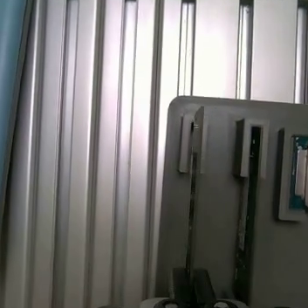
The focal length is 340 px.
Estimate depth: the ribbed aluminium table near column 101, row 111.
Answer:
about 23.6 cm
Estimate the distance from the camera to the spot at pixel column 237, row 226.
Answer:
about 22.3 cm
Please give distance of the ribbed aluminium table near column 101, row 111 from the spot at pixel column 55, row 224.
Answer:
about 8.4 cm
